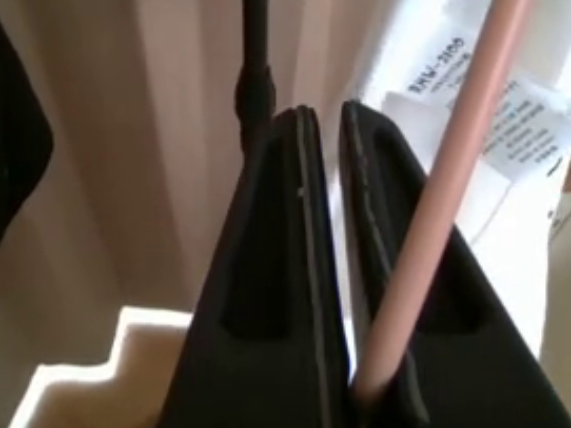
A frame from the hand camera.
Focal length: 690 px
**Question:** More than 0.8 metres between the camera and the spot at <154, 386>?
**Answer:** Yes.

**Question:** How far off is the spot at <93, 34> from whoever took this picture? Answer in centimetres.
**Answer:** 68.0 centimetres.

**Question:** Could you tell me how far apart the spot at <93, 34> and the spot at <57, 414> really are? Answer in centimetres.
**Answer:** 76.2 centimetres.

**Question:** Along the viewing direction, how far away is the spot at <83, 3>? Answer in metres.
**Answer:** 0.643 metres.

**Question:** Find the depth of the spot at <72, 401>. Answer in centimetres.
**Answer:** 121.0 centimetres.

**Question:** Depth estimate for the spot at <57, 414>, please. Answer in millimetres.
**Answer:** 1197 millimetres.

